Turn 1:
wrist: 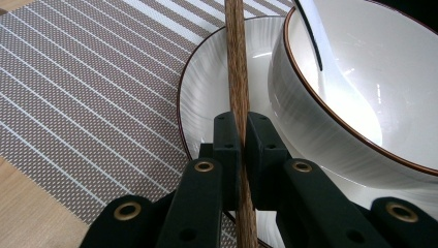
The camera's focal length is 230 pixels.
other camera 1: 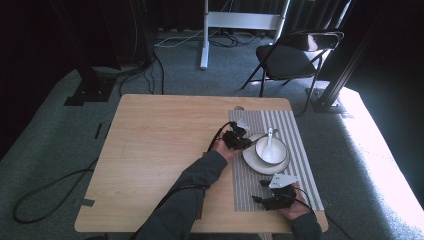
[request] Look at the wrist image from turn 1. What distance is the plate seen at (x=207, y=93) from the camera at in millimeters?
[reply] about 156 mm
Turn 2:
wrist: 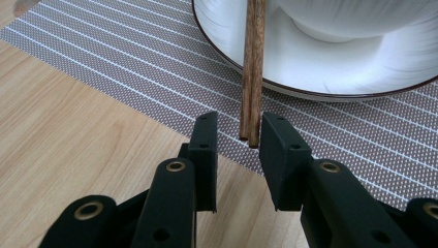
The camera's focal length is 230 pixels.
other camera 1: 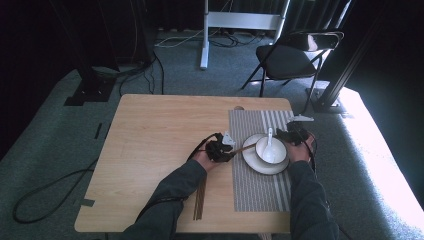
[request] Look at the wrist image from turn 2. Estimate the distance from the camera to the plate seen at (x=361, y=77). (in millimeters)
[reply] about 146 mm
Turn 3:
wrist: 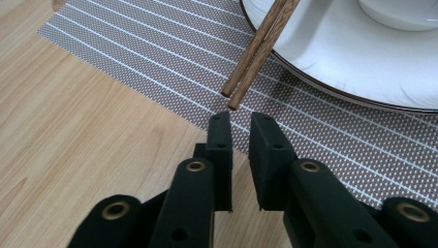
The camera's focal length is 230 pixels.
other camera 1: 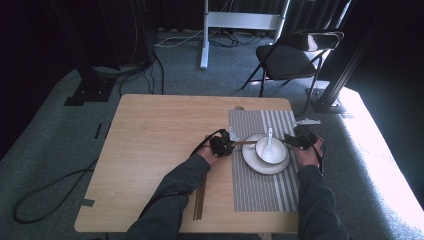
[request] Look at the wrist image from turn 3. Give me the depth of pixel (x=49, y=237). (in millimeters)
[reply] about 129 mm
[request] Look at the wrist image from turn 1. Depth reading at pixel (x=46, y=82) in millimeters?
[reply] about 156 mm
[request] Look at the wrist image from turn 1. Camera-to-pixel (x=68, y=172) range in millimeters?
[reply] about 130 mm
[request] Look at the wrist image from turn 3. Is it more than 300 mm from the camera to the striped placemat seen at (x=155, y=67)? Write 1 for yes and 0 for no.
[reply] 0
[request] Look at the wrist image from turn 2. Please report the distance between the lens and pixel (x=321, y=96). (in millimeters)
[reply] about 115 mm
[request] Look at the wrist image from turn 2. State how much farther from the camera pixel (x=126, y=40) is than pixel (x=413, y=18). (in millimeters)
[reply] about 71 mm
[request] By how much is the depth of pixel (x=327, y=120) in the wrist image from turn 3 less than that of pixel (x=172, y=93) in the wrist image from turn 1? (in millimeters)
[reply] 41 mm
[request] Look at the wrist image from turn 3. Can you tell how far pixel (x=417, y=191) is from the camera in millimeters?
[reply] about 107 mm
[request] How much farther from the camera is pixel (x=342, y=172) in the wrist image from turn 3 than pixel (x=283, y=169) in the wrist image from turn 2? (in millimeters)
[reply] 41 mm
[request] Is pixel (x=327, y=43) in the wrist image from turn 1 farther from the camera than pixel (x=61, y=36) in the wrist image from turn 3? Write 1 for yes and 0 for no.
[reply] 0
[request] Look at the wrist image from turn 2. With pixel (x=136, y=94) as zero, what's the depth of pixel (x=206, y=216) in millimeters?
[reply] about -40 mm
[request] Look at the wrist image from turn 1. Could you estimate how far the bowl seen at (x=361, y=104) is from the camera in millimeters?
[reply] about 146 mm
